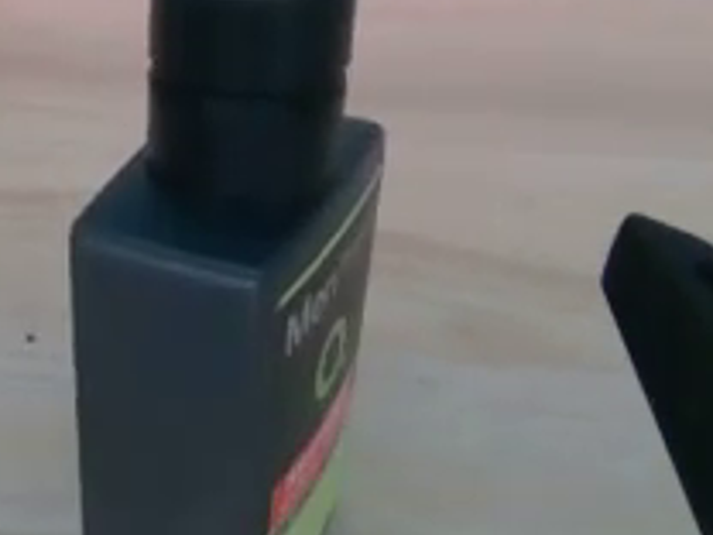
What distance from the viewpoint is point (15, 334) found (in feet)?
0.985

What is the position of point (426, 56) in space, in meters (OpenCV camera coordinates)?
(0.025, -0.083, 0.468)

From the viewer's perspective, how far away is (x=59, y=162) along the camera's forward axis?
1.242ft

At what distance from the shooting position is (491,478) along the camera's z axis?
0.277m

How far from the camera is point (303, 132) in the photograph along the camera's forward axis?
167mm

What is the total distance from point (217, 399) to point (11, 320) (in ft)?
0.497

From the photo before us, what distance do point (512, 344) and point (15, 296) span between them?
139mm

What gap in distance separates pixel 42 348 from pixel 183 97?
15.5 cm

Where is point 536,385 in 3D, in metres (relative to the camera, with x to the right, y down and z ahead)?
(0.044, 0.031, 0.307)

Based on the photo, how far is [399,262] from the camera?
1.142 ft

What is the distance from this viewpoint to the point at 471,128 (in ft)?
1.384

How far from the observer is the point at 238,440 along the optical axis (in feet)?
0.583

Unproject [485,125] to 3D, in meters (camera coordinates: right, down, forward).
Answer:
(0.043, -0.050, 0.425)

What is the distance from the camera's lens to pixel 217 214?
6.73 inches

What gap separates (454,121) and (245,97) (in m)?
0.272

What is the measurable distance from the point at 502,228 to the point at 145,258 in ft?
0.720

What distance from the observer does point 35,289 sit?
31.8cm

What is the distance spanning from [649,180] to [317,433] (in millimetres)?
225
